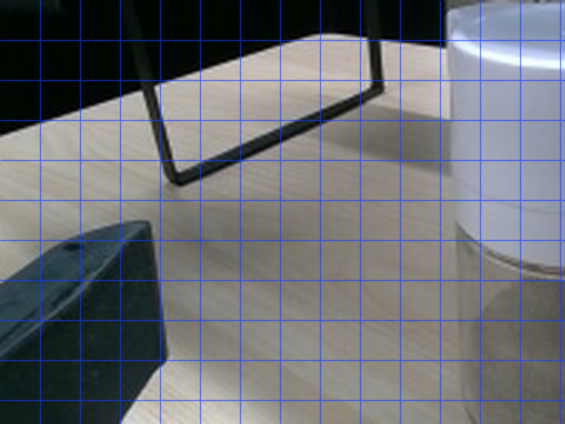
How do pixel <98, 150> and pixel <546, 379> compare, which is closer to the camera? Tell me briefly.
Pixel <546, 379> is in front.
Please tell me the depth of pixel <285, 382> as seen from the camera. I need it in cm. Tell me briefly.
Looks like 23.6 centimeters.
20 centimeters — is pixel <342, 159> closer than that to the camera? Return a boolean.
False
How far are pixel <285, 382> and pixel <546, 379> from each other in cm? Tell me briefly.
Approximately 10.6 centimeters.
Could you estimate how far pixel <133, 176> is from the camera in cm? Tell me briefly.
It's about 42.5 centimeters away.
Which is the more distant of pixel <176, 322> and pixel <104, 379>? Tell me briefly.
Pixel <176, 322> is the more distant one.
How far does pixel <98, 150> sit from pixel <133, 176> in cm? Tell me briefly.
It's about 6.4 centimeters.
